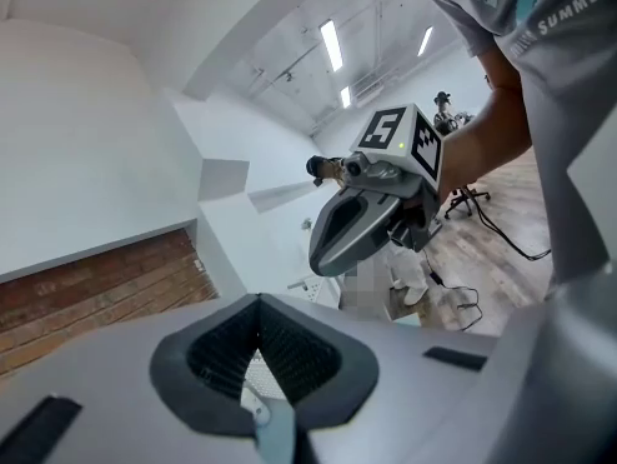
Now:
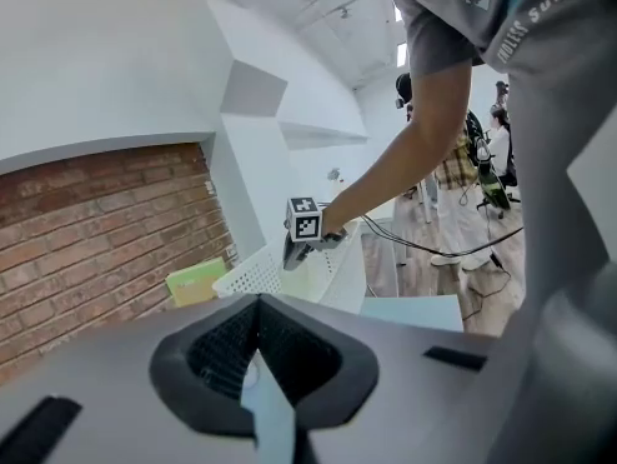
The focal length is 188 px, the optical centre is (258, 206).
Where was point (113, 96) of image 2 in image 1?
[108, 204]
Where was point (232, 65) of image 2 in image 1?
[202, 163]
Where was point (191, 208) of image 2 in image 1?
[186, 286]
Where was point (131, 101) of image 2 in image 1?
[124, 206]
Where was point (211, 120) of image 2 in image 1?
[191, 208]
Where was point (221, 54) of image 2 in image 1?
[191, 153]
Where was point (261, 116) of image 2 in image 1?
[233, 195]
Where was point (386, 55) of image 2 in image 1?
[333, 100]
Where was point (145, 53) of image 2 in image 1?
[127, 158]
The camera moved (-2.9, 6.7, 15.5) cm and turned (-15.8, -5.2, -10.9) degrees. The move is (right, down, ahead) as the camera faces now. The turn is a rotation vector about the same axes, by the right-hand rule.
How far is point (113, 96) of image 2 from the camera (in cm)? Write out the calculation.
In image 1: (108, 204)
Lens distortion: too large to triangulate
Depth by eye ~ 45.1 cm
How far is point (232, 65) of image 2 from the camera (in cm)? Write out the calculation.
In image 1: (202, 163)
Lens distortion: too large to triangulate
Depth by eye ~ 59.7 cm
